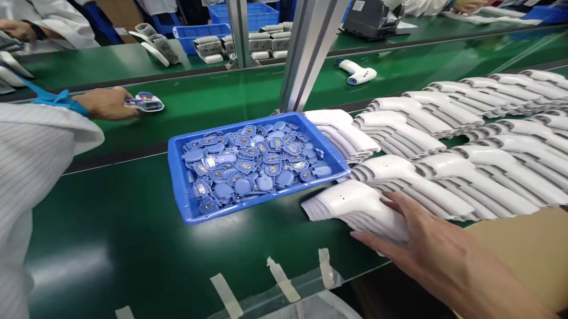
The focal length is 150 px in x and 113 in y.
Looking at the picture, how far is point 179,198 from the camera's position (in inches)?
7.15

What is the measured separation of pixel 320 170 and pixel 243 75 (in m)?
0.533

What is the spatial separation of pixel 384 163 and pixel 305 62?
22.9 cm

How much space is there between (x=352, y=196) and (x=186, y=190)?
0.751 ft

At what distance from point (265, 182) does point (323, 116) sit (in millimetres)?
203

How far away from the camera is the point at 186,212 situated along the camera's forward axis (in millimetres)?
176

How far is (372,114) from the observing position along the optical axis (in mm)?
316

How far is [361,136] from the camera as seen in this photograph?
28.4 cm

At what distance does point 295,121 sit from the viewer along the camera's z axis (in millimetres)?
306

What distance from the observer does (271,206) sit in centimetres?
37.6

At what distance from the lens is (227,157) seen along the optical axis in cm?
22.8

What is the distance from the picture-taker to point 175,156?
0.206m

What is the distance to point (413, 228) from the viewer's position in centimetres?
18.8

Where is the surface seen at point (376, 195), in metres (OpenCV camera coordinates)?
(0.129, 0.068, 0.240)

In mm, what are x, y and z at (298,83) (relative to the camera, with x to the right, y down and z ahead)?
(21, -160, 237)

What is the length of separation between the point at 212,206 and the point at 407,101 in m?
0.465

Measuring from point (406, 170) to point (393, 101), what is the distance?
21.6cm

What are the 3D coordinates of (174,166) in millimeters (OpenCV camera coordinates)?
(-160, 14, 197)
